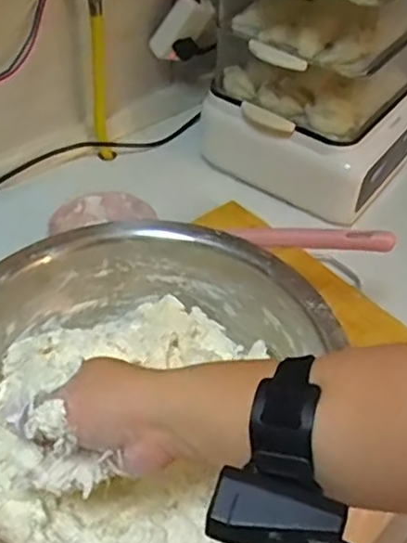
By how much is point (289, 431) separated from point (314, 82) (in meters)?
0.561

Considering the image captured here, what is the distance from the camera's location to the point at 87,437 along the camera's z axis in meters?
0.406

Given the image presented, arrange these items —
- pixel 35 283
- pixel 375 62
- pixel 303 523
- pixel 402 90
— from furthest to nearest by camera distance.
pixel 402 90 → pixel 375 62 → pixel 35 283 → pixel 303 523

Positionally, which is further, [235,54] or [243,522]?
[235,54]

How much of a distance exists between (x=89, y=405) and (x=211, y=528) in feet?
0.341

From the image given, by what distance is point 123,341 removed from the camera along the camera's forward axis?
2.011ft

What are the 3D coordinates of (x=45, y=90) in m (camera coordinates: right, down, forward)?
(-0.211, -0.242, 0.868)

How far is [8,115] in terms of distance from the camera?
0.869 meters

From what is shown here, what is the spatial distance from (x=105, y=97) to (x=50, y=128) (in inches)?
3.42

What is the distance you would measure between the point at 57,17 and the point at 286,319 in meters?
0.479

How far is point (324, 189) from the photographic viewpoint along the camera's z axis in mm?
845

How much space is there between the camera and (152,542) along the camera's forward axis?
1.684 feet

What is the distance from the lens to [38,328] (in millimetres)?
644

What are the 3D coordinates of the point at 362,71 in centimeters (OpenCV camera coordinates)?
(19.1, -23.8, 75.3)

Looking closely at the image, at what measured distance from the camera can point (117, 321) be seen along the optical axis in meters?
0.683

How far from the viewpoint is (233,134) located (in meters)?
0.881

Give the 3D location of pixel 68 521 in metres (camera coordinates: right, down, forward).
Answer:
(-0.107, 0.197, 0.543)

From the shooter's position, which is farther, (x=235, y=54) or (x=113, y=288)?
(x=235, y=54)

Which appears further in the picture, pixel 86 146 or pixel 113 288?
pixel 86 146

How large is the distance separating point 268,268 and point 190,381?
25.3cm

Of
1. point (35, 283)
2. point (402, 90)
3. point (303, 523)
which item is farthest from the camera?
point (402, 90)

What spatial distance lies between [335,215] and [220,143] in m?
0.192

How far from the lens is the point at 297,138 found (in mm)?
825
